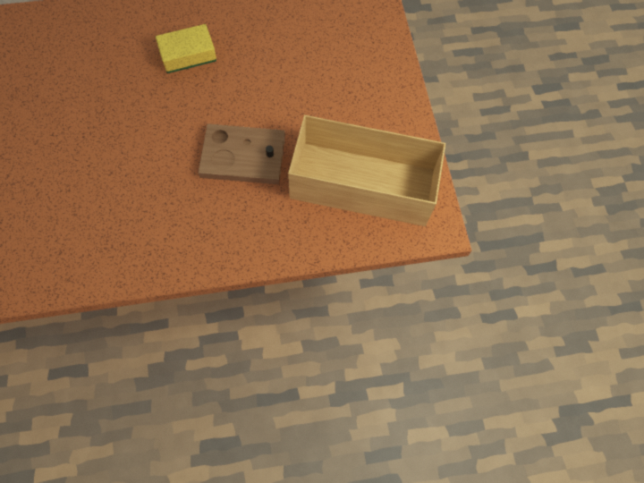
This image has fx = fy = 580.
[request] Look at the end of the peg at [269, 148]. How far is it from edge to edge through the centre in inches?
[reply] roughly 0.6 in
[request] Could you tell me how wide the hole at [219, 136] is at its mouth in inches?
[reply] roughly 1.2 in
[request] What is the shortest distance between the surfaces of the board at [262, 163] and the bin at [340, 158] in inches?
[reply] roughly 1.0 in
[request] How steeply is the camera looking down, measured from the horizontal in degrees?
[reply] roughly 67 deg
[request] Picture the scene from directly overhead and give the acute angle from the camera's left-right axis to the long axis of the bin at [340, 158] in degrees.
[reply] roughly 12 deg
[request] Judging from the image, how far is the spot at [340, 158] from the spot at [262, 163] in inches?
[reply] roughly 5.8 in
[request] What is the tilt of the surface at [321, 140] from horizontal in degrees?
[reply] roughly 90 deg
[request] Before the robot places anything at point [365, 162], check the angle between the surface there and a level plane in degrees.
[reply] roughly 0 deg
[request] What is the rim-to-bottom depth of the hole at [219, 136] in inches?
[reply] roughly 0.5 in
